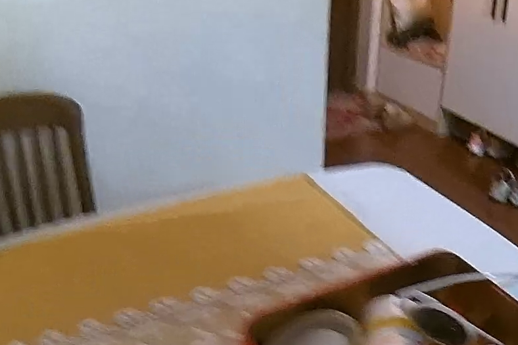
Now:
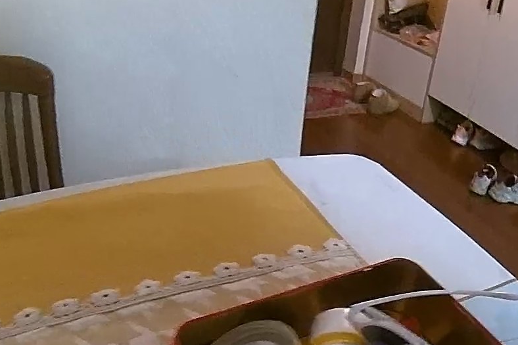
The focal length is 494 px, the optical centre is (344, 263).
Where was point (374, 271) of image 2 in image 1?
[415, 264]
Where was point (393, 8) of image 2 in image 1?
[399, 24]
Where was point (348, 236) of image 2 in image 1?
[384, 238]
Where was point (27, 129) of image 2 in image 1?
[57, 162]
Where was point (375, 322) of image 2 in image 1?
[424, 305]
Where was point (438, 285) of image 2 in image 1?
[477, 272]
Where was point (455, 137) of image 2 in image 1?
[471, 146]
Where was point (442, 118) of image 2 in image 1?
[456, 129]
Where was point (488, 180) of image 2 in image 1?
[507, 185]
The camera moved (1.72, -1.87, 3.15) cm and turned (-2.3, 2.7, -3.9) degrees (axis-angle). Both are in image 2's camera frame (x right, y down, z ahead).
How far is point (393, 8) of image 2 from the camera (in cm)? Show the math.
Match in image 1: (399, 24)
Lens distortion: too large to triangulate
Depth by eye ≈ 270.6 cm
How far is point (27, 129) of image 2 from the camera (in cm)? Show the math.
Match in image 1: (57, 162)
Lens distortion: too large to triangulate
Depth by eye ≈ 84.9 cm
